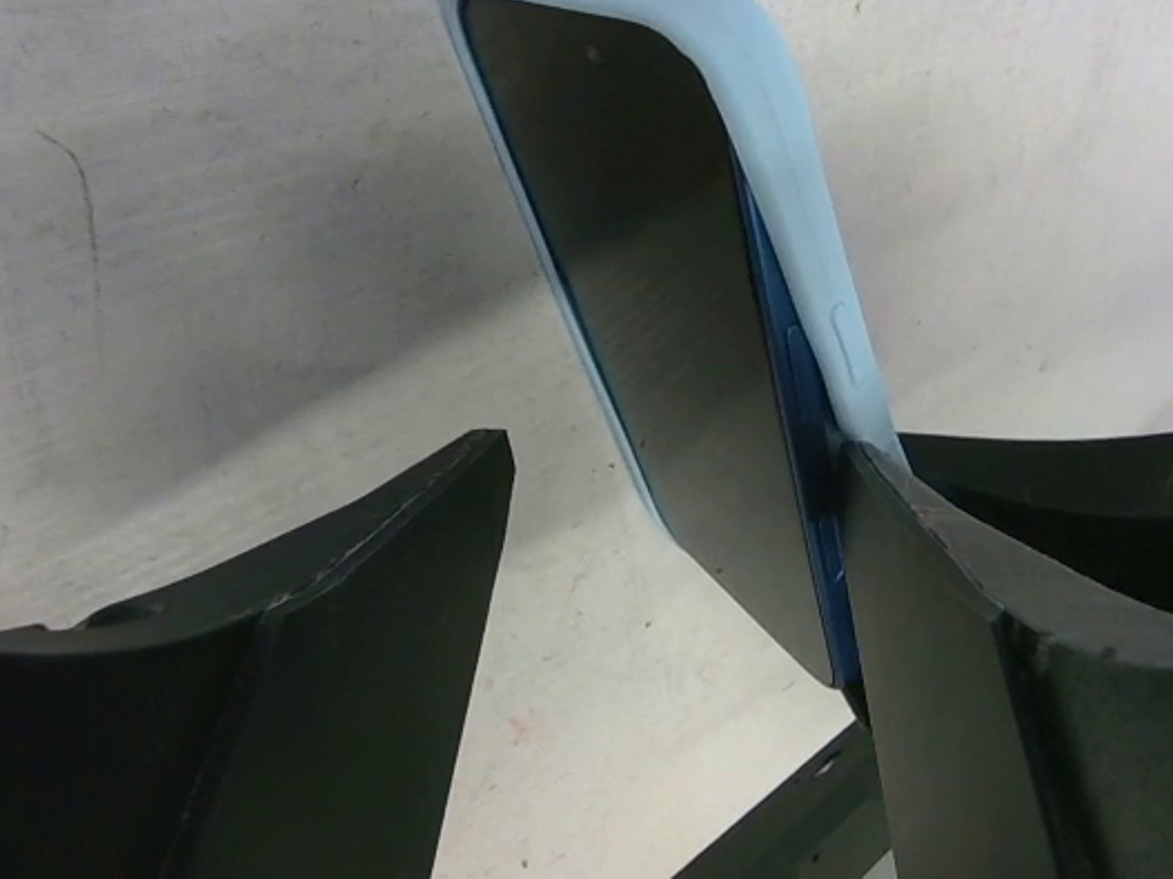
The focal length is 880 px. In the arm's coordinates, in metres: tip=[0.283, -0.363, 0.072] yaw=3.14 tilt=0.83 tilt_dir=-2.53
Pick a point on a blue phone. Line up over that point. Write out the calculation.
Blue phone: at (637, 190)
Where the gripper would land: (510, 352)
Offset right in the image ≈ 0.002 m
Offset up in the image ≈ 0.044 m
Image right, in the arm's axes = (cos(yaw), sin(yaw)) = (cos(3.14), sin(3.14)) = (-1.000, 0.002)
Image up, in the arm's axes = (-sin(yaw), cos(yaw)) = (-0.002, -1.000)
Move = offset right × image right + offset up × image up = 0.002 × (-1.000, 0.002) + 0.044 × (-0.002, -1.000) = (-0.002, -0.044) m
Target = tip + move = (0.283, -0.363) + (-0.002, -0.044) = (0.281, -0.407) m
Distance to move = √((-0.002)² + (-0.044)²) = 0.044 m
Lined up before the move (within 0.02 m)? 0.044 ≥ 0.02, so no
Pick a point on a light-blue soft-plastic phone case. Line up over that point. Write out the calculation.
Light-blue soft-plastic phone case: at (711, 21)
Where the gripper would land: (510, 352)
Offset right in the image ≈ -0.002 m
Offset up in the image ≈ 0.071 m
Image right, in the arm's axes = (cos(yaw), sin(yaw)) = (cos(3.14), sin(3.14)) = (-1.000, 0.002)
Image up, in the arm's axes = (-sin(yaw), cos(yaw)) = (-0.002, -1.000)
Move = offset right × image right + offset up × image up = -0.002 × (-1.000, 0.002) + 0.071 × (-0.002, -1.000) = (0.002, -0.071) m
Target = tip + move = (0.283, -0.363) + (0.002, -0.071) = (0.285, -0.434) m
Distance to move = √(0.002² + (-0.071)²) = 0.071 m
Lined up before the move (within 0.02 m)? 0.071 ≥ 0.02, so no
